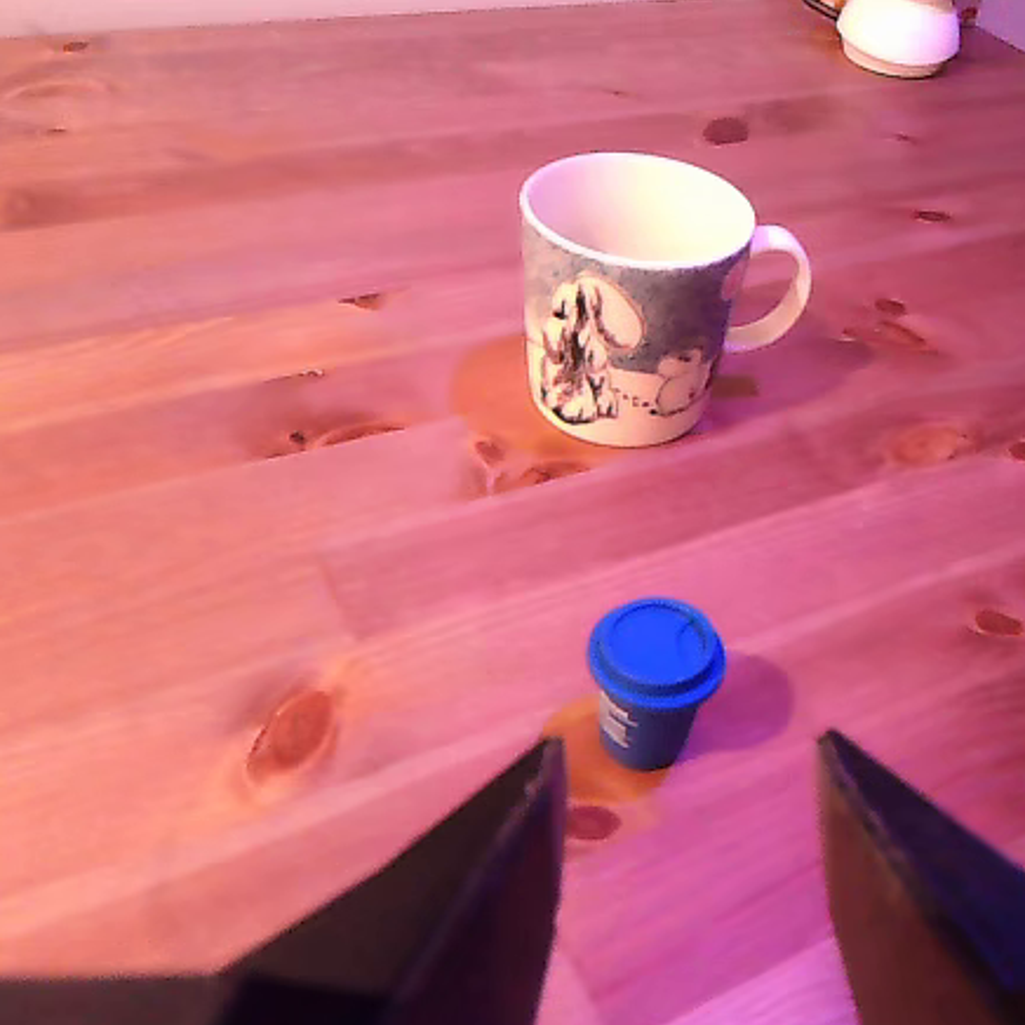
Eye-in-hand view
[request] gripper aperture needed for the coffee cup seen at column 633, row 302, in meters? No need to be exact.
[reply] Approximately 0.11 meters.
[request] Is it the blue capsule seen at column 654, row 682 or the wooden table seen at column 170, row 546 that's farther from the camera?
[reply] The wooden table.
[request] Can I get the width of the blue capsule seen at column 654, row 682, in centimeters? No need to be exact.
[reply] Approximately 3 centimeters.
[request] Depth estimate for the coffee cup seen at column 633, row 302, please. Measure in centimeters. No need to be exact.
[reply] Approximately 35 centimeters.
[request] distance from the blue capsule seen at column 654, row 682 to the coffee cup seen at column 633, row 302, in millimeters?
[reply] Approximately 144 millimeters.
